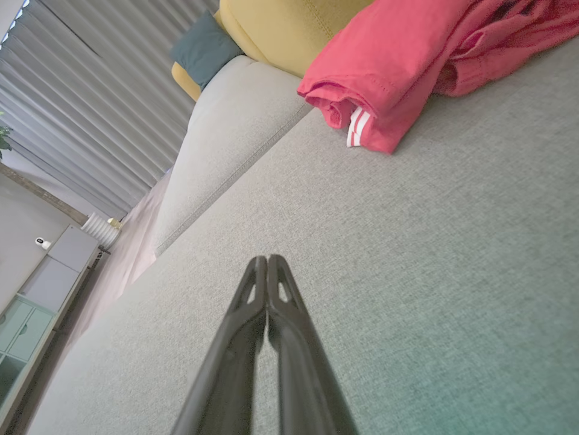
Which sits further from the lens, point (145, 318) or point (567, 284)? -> point (145, 318)
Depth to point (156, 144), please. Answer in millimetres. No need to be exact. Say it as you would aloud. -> three thousand six hundred fifty millimetres
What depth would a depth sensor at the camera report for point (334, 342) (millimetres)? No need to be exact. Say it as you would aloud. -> one hundred sixty-four millimetres
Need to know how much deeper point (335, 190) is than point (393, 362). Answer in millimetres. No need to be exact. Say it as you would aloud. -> one hundred two millimetres
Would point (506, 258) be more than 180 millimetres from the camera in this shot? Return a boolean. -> false
